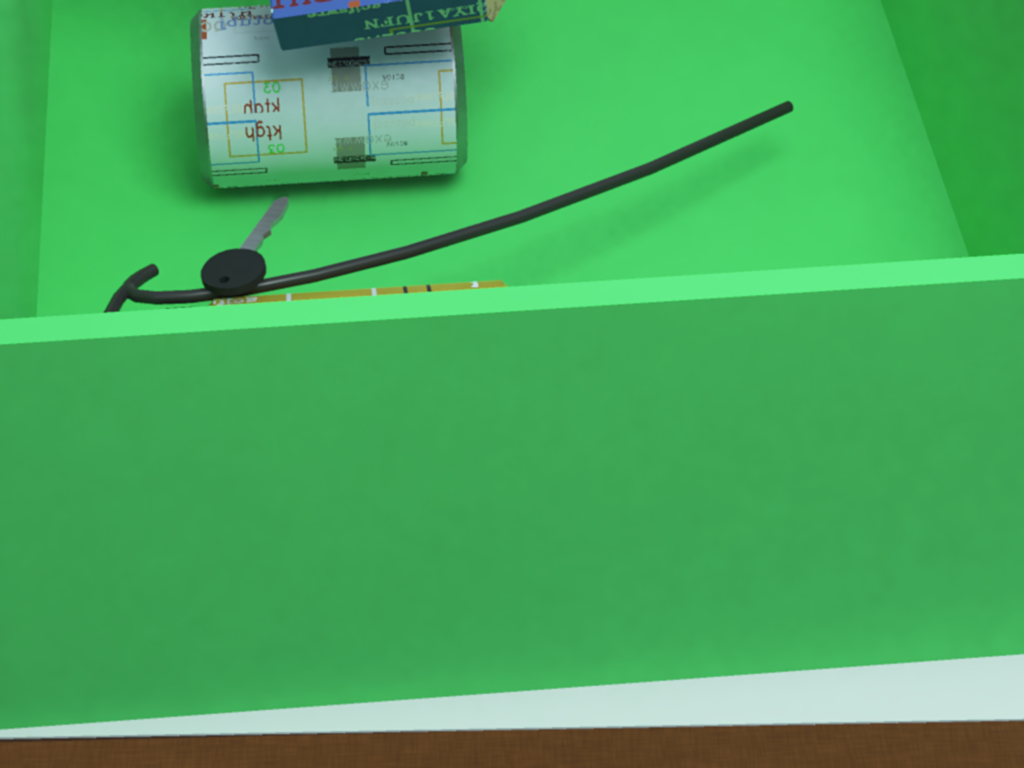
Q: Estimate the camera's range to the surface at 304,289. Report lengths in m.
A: The depth is 1.150 m.
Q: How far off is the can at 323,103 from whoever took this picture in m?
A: 1.153 m from the camera.
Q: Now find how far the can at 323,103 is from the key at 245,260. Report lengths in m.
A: Roughly 0.119 m.
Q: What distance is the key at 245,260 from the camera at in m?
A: Approximately 1.058 m.
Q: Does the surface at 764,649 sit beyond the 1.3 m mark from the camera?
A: Nope.
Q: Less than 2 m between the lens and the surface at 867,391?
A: Yep.
